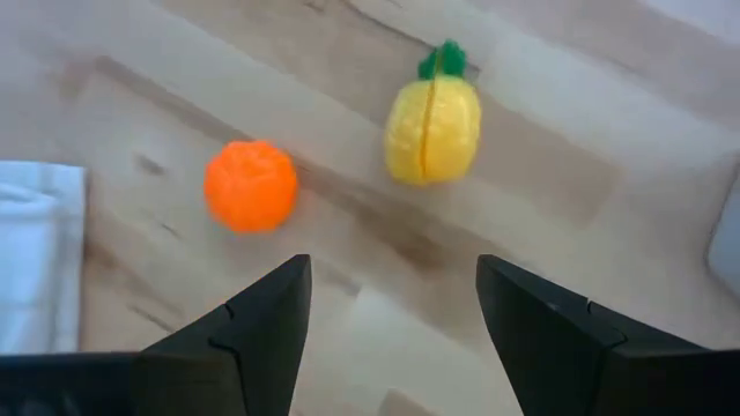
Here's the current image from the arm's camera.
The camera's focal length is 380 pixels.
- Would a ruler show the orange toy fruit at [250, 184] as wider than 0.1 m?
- Nope.
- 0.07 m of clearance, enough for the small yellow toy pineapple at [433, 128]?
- Yep.
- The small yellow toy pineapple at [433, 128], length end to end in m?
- 0.079 m.
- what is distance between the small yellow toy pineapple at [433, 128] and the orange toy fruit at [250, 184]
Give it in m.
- 0.095 m.
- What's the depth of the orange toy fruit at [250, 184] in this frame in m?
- 0.191 m.
